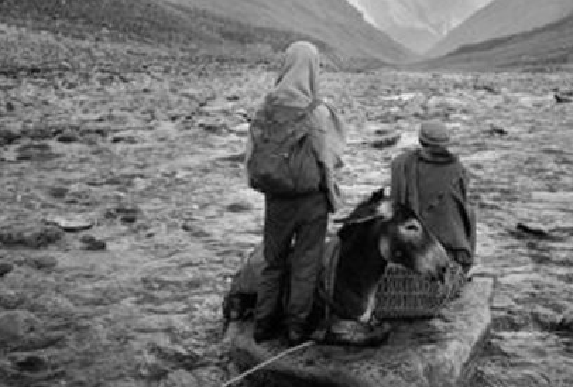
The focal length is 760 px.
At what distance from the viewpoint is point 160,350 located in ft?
17.6

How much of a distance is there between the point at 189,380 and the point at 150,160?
6985 millimetres

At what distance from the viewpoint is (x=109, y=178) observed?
10.3m

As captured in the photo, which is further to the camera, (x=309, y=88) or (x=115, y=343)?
(x=115, y=343)

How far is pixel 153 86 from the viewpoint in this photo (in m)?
21.1

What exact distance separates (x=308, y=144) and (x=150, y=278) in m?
2.86

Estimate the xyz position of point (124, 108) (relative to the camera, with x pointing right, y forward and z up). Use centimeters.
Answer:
(-346, 1647, 183)

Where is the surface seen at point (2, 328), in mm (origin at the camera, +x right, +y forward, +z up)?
(-2024, 5478, -961)

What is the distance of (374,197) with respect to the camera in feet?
14.5

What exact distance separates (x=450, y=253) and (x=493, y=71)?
162ft

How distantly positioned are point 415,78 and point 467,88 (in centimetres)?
1016

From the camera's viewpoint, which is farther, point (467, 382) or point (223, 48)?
point (223, 48)

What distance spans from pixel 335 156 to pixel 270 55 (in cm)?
5003

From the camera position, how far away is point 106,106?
653 inches

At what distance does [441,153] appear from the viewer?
18.1 ft

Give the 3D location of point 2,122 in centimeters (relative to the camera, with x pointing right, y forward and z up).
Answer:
(-501, 1361, 125)

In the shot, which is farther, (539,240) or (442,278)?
(539,240)

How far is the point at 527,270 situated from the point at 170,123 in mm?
9365

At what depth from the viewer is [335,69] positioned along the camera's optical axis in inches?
1893

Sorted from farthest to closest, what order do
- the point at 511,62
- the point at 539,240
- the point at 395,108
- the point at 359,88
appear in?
the point at 511,62
the point at 359,88
the point at 395,108
the point at 539,240

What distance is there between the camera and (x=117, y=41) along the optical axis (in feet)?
124

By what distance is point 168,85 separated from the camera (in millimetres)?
22068

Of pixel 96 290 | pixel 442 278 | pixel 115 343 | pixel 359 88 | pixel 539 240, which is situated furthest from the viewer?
pixel 359 88
